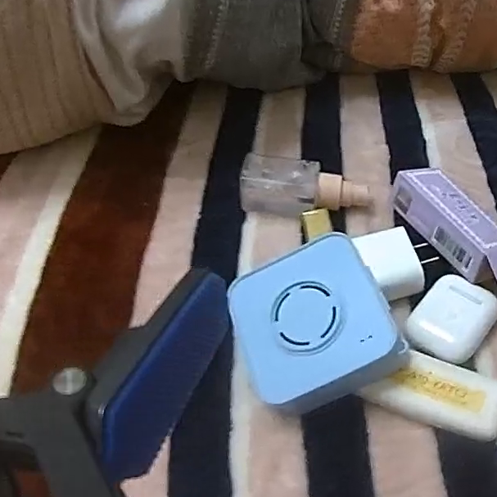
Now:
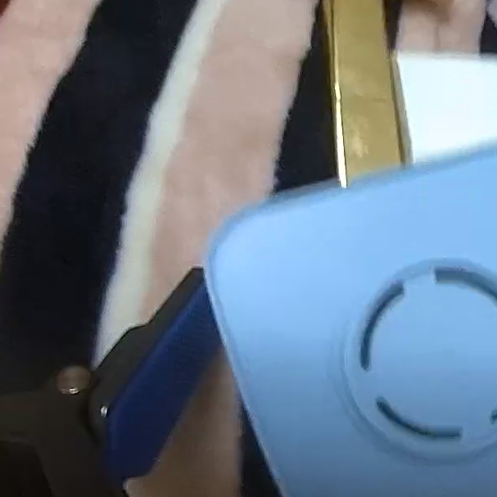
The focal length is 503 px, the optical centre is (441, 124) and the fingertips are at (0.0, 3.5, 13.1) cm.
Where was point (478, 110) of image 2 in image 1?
[383, 255]
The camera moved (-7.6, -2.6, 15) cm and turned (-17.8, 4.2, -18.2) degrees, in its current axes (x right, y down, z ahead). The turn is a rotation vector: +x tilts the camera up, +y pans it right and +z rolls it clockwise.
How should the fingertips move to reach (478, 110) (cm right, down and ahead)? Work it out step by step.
Match in image 1: (383, 255)
Lens distortion: small
Without the rotation = (383, 255) rotated by (17.8, -4.2, 18.2) degrees = (334, 69)
Shift in x = 334 − 478 = -144 px
Pixels from centre = 334 − 441 = -107 px
Depth = (focal length × move right − pixels from centre × move ahead) / shift = (503 × (-7.6) − (-107) × 15) / (-144) = (-3822.8 − (-1605)) / (-144) = -2217.8 / (-144) = 15.4 cm
Right of the camera = (x − centre x) × depth / focal length = (478 − 441) × 15.4 / 503 = 1.1 cm
Down from the camera = (y − centre y) × depth / focal length = (110 − 124) × 15.4 / 503 = -0.4 cm
Offset = (right, down, depth) − fingertips = (1.1, -0.4, 15.4) − (0.0, 3.5, 13.1) = (1.1, -3.9, 2.3) cm
Between the fingers? no
